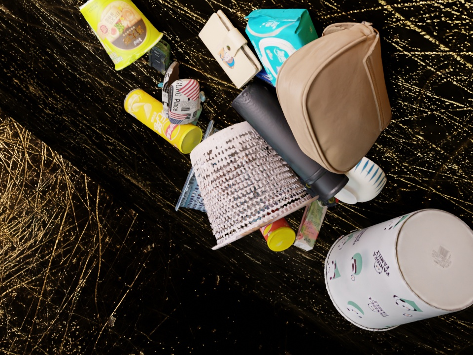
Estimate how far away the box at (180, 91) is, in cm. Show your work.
Opposite edges: (176, 61), (176, 124)
True size across the line of sight ≈ 13.4 cm
Size in the image = 124 - 61 = 63 px
Focal length ≈ 450 px
Distance from the camera = focal length · true size / size in the image = 450 · 13.4 / 63 = 95.7 cm
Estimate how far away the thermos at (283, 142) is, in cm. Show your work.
Opposite edges: (244, 89), (339, 191)
True size across the line of sight ≈ 25.3 cm
Size in the image = √((339 - 244)² + (191 - 89)²) = 139 px
Distance from the camera = focal length · true size / size in the image = 450 · 25.3 / 139 = 81.9 cm
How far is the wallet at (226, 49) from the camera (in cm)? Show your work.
Opposite edges: (208, 19), (252, 78)
True size across the line of sight ≈ 12.0 cm
Size in the image = √((252 - 208)² + (78 - 19)²) = 74 px
Distance from the camera = focal length · true size / size in the image = 450 · 12.0 / 74 = 73.0 cm
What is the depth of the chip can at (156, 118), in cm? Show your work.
Opposite edges: (128, 93), (196, 144)
True size across the line of sight ≈ 20.7 cm
Size in the image = √((196 - 128)² + (144 - 93)²) = 85 px
Distance from the camera = focal length · true size / size in the image = 450 · 20.7 / 85 = 109.6 cm
